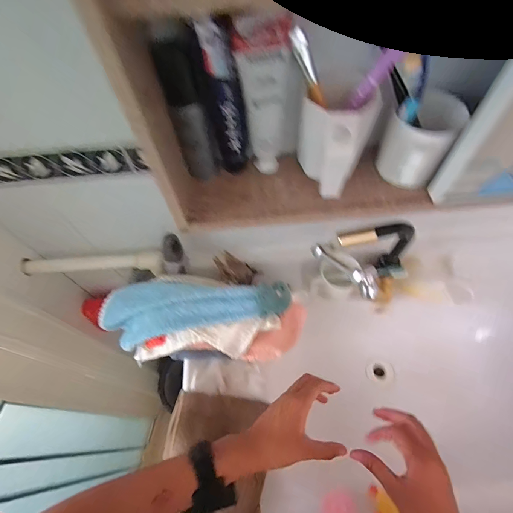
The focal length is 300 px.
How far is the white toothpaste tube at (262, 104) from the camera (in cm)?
32.4
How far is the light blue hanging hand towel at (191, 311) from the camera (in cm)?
52.3
